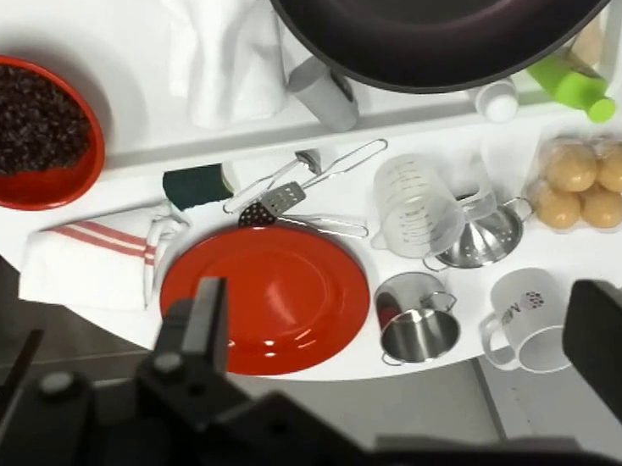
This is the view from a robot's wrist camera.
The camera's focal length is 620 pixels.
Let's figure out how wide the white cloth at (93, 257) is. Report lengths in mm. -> 111mm
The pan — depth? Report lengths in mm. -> 557mm
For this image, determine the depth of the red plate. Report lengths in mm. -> 745mm
